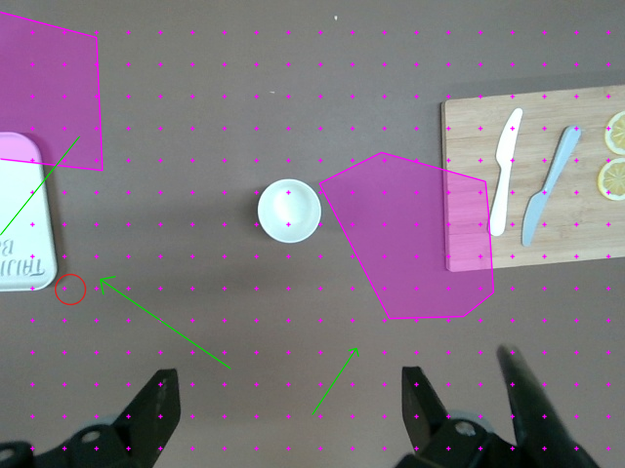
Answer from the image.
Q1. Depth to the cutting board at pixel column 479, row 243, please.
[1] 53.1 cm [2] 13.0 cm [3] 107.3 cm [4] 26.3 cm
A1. [1] 53.1 cm

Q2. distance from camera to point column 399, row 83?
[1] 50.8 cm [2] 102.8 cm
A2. [1] 50.8 cm

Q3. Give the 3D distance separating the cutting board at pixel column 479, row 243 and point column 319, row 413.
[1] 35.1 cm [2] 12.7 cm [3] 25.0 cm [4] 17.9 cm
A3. [1] 35.1 cm

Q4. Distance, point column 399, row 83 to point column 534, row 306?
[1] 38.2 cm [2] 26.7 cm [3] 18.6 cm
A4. [1] 38.2 cm

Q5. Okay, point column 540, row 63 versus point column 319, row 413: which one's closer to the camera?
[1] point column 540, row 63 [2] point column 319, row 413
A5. [1] point column 540, row 63

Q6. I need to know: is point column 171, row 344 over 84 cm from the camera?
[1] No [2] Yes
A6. [1] No

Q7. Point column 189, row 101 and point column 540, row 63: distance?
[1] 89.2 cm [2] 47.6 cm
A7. [2] 47.6 cm

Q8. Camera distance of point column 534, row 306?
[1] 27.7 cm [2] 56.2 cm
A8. [2] 56.2 cm

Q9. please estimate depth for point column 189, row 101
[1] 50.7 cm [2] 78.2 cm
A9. [1] 50.7 cm

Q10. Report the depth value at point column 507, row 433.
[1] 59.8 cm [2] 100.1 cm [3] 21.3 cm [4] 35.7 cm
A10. [1] 59.8 cm

